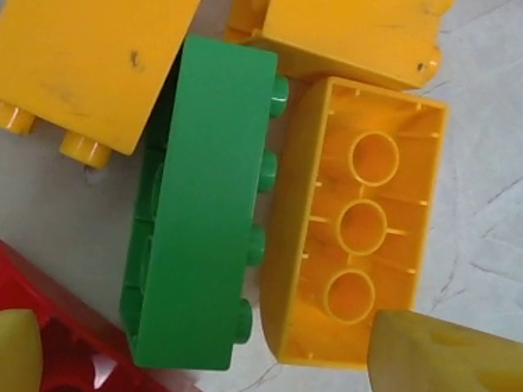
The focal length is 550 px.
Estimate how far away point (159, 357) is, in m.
0.103
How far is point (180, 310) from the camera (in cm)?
10.4
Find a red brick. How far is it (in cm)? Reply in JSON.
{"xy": [77, 391], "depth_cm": 11.4}
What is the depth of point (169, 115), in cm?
11.0
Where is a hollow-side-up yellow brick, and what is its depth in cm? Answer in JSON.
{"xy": [356, 202], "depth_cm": 12.2}
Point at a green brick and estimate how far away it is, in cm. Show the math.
Position in the image: (202, 202)
Opposite edges: (176, 367), (227, 43)
Size in the image = √((227 - 176)² + (367 - 43)²) = 328 px
Actual size ≈ 6.3 cm
Distance = focal length · actual size / size in the image = 550 · 6.3 / 328 = 10.6 cm
